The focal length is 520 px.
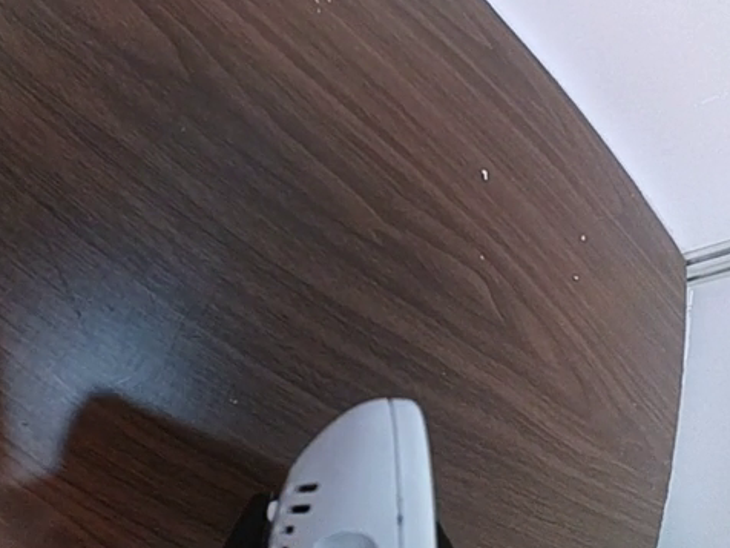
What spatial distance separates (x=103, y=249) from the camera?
165mm

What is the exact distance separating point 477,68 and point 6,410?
0.330 meters

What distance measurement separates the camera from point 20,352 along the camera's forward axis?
0.141m

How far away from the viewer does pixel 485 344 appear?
27.3 cm

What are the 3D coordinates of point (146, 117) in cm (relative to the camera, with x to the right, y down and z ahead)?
(-8.5, -6.0, 18.3)

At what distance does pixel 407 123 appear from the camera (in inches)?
10.75

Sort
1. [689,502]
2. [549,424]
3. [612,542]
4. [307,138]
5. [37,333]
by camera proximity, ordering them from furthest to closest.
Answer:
[689,502] > [612,542] > [549,424] > [307,138] > [37,333]

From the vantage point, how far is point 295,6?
242mm

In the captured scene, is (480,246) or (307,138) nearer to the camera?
(307,138)

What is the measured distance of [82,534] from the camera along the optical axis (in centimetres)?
14.0

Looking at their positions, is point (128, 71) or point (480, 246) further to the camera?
point (480, 246)

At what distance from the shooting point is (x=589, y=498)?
1.022ft

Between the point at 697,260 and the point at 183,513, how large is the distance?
1.954 ft

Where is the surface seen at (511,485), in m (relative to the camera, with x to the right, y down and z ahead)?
(0.082, 0.117, 0.265)

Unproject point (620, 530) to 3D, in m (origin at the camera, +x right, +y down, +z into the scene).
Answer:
(0.196, 0.196, 0.334)

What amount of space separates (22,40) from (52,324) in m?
0.111

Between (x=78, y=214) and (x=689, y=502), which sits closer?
(x=78, y=214)

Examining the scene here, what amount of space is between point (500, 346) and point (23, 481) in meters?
0.236

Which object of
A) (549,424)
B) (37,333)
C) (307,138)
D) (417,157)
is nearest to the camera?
(37,333)

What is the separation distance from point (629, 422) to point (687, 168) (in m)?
0.263

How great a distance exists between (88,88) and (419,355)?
0.607ft

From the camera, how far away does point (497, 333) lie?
0.919 ft

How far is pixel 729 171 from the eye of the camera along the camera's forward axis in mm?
430
